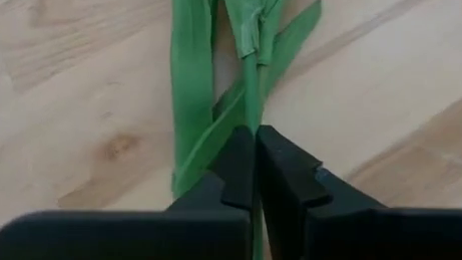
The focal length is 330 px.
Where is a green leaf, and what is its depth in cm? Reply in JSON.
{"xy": [190, 53], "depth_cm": 12.7}
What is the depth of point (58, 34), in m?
0.14
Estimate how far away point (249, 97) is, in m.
0.12
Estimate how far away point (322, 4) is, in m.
0.14
